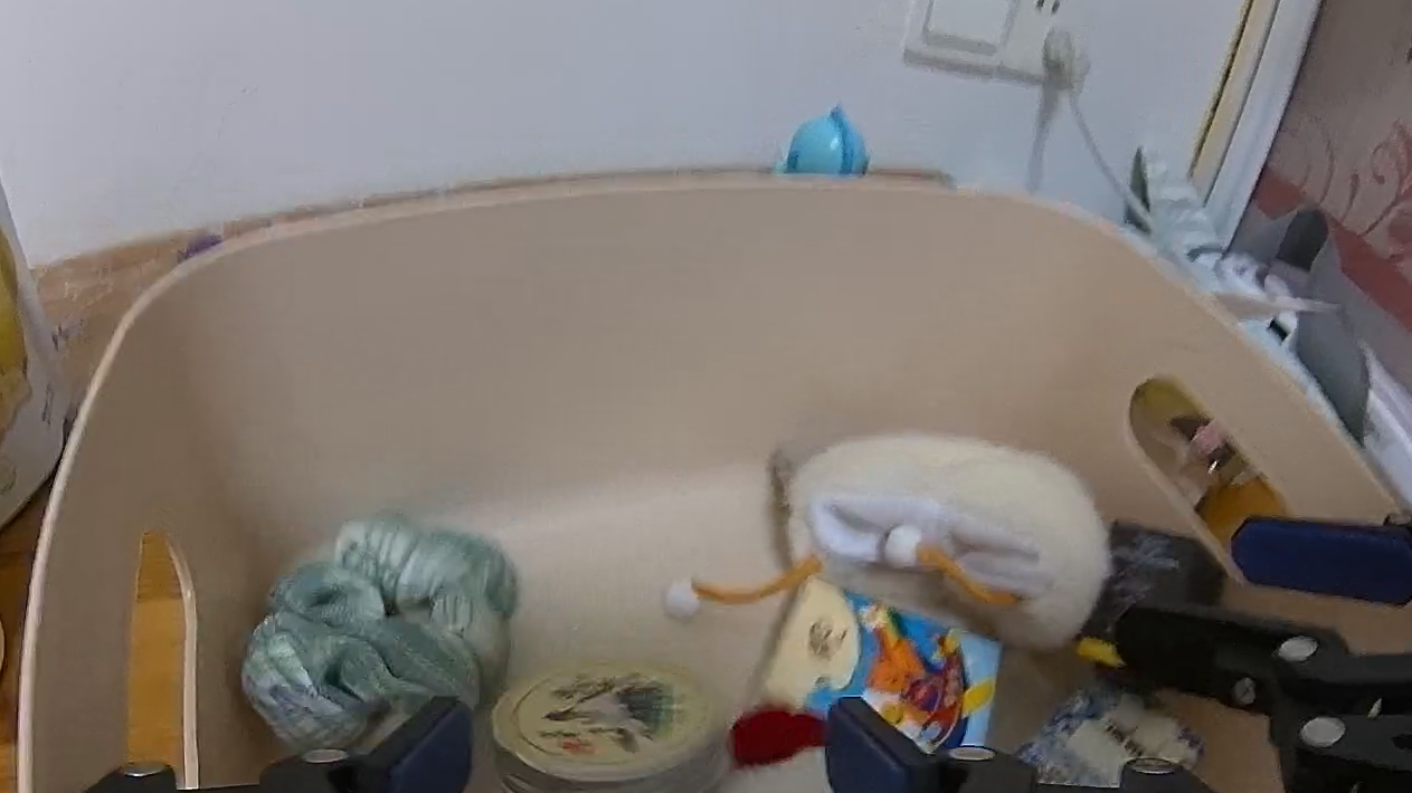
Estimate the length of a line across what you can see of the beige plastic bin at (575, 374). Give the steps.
True size ≈ 14.4 cm
Edges: (620, 179), (712, 684)
Size in the image = √((712 − 620)² + (684 − 179)²) = 513 px
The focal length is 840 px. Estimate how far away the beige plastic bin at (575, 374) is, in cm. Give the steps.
Distance from the camera = focal length × true size / size in the image = 840 × 14.4 / 513 = 23.6 cm
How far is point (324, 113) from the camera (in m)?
0.399
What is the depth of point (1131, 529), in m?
0.223
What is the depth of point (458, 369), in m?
0.227
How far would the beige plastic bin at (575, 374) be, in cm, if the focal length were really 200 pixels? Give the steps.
Distance from the camera = focal length × true size / size in the image = 200 × 14.4 / 513 = 5.6 cm
